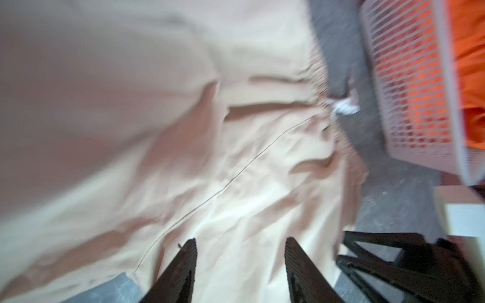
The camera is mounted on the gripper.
Question: What is the distance that the fingertips are from the white perforated basket @ (409, 91)?
A. 12.5cm
B. 7.4cm
C. 21.1cm
D. 35.5cm
Answer: D.

